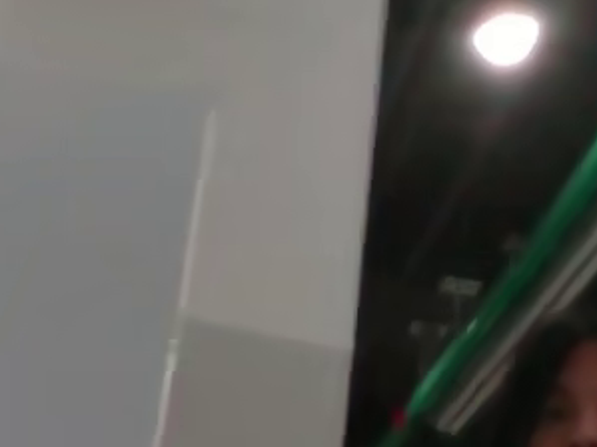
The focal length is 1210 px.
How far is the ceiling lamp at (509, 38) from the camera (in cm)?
375.8
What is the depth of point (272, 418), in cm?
206.0
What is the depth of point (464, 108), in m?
4.53
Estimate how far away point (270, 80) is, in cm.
241.4
